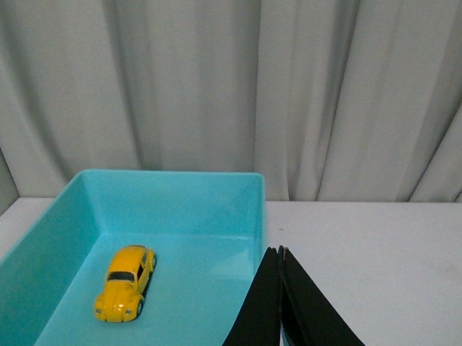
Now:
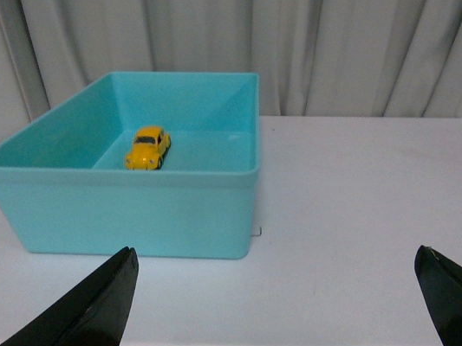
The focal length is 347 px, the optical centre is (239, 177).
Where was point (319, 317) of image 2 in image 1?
hidden
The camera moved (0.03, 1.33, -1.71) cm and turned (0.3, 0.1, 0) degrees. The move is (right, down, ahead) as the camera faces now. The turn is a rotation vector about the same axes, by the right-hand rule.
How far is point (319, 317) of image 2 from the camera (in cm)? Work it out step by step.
Same point in image 1: hidden, so can't triangulate
Estimated depth ≈ 29.4 cm
